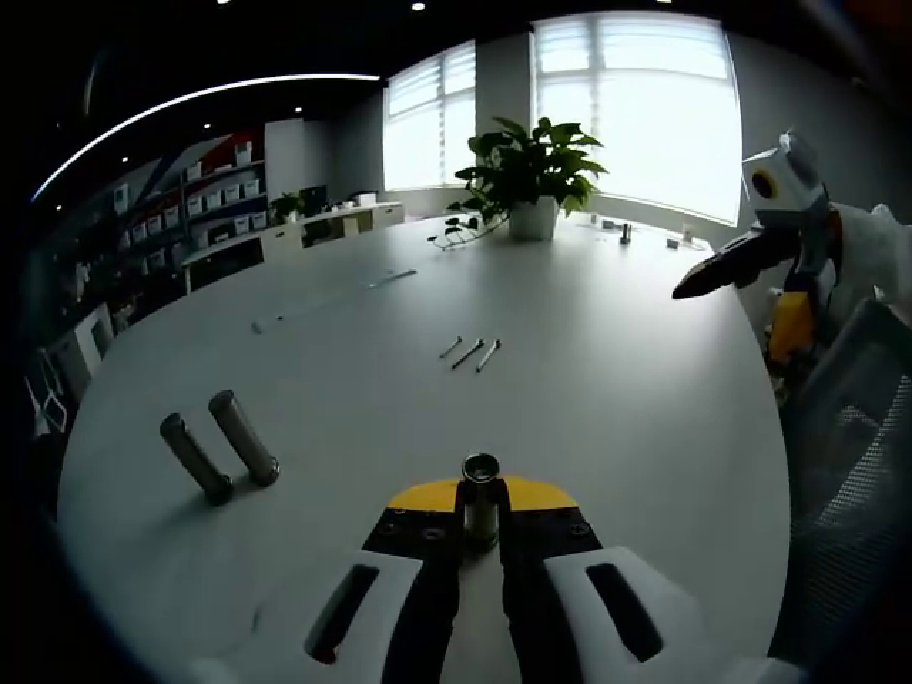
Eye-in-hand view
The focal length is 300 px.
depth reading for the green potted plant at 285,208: 2.46 metres
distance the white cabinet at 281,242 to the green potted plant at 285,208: 0.59 metres
